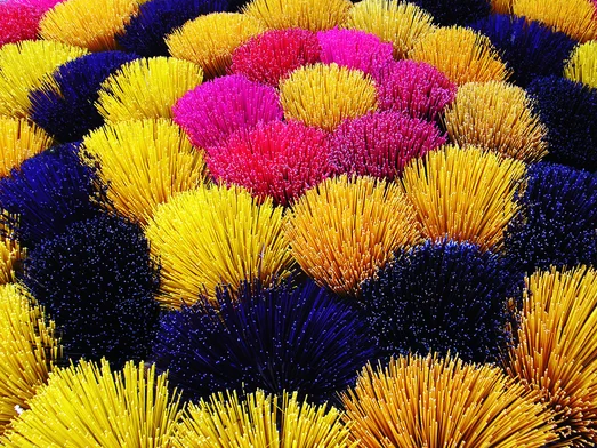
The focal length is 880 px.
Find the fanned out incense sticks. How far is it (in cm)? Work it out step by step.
Position in the image: (265, 343)
Opposite edges: (155, 348), (372, 338)
Size in pixels = sqrt((372 - 155)^2 + (348 - 338)^2) = 217 px
Actual size: about 48.4 cm
Depth = focal length * actual size / size in pixels = 880 * 48.4 / 217 = 196.3 cm
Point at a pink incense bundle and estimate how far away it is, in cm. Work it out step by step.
Position in the image: (273, 160)
Opposite edges: (207, 164), (328, 157)
Size in pixels = sqrt((328 - 207)^2 + (164 - 157)^2) = 121 px
Actual size: about 32.9 cm
Depth = focal length * actual size / size in pixels = 880 * 32.9 / 121 = 239.3 cm
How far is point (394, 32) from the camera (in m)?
3.02
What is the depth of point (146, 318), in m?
2.14
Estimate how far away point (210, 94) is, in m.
2.63
